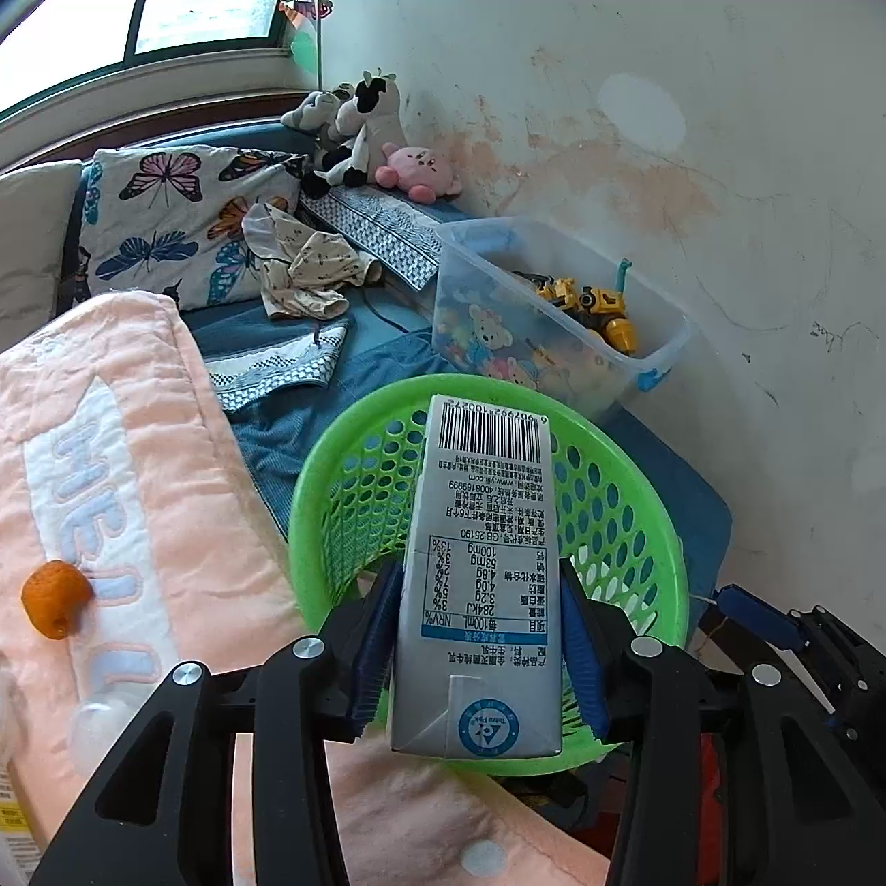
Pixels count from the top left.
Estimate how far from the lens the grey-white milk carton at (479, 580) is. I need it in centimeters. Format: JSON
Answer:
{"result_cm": 10.1}
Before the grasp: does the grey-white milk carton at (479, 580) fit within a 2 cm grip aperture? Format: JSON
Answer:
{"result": false}
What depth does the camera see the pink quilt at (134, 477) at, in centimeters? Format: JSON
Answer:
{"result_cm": 19.8}
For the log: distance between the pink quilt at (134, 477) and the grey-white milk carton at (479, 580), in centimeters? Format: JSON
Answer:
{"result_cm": 23.4}
